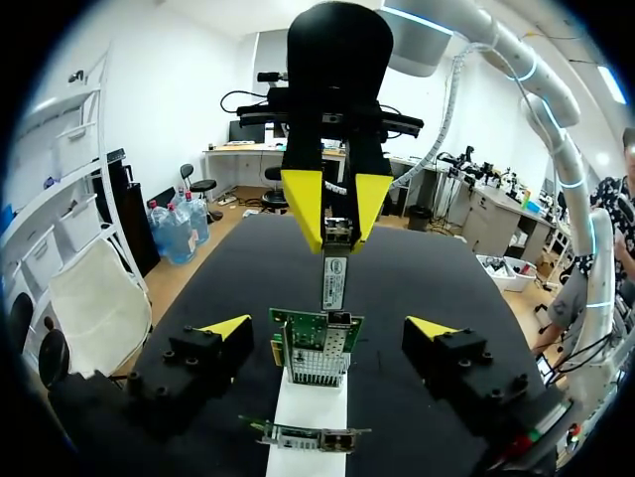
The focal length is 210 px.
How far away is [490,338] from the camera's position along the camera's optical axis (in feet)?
0.866

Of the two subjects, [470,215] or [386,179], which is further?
[470,215]

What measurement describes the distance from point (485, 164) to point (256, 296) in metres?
2.172

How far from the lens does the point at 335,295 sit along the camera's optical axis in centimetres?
12.9

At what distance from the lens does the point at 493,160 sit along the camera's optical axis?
2185 millimetres

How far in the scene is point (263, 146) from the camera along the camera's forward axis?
2.384m

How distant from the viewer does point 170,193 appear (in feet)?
5.769

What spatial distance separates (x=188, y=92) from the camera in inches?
59.27

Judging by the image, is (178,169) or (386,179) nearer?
(386,179)

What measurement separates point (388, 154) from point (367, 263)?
233.8 cm

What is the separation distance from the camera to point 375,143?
0.140 m

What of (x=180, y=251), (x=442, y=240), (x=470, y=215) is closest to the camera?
(x=442, y=240)

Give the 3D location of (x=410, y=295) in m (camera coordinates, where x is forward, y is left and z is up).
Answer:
(0.361, -0.156, -0.098)

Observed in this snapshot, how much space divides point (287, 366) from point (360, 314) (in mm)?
176

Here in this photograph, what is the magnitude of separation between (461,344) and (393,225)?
7.974 ft

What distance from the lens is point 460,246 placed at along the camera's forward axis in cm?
54.0

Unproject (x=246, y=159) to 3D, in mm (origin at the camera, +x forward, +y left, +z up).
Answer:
(2858, 1236, 1280)

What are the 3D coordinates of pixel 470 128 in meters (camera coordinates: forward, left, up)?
(2.100, -2.028, 1.613)

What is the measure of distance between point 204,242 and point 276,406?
1899 millimetres

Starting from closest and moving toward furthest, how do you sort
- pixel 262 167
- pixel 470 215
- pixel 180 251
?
1. pixel 180 251
2. pixel 470 215
3. pixel 262 167

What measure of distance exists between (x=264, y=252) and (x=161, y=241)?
1.562 metres

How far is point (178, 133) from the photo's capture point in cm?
163.4

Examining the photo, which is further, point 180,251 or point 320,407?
point 180,251
